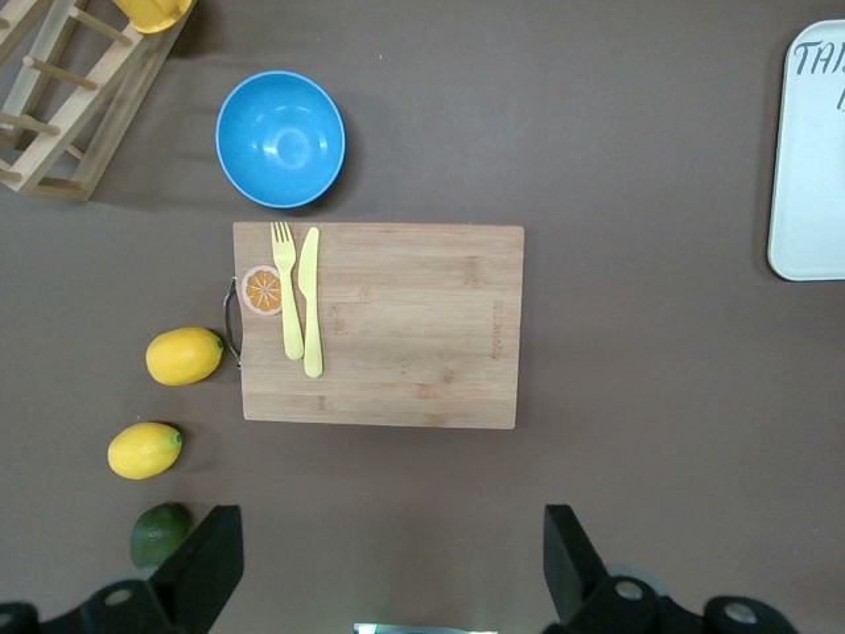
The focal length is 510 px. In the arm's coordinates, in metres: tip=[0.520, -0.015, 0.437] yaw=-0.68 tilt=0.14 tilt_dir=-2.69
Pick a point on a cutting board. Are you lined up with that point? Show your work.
Cutting board: pixel (420, 300)
Going straight down, the gripper lands at: (440, 296)
Offset right in the picture ≈ -0.022 m
Offset up in the picture ≈ -0.005 m
Picture right, in the arm's axes = (cos(yaw), sin(yaw)) = (cos(-0.68), sin(-0.68)) = (0.778, -0.629)
Picture up, in the arm's axes = (-sin(yaw), cos(yaw)) = (0.629, 0.778)
Move = offset right * picture right + offset up * picture up = -0.022 * (0.778, -0.629) + (-0.005) * (0.629, 0.778) = (-0.020, 0.010) m
Target = tip + move = (0.520, -0.015) + (-0.020, 0.010) = (0.500, -0.005) m
Length of the move = sqrt((-0.020)^2 + 0.010^2) = 0.022 m
Lined up (within 0.02 m)? 0.022 >= 0.02, so no
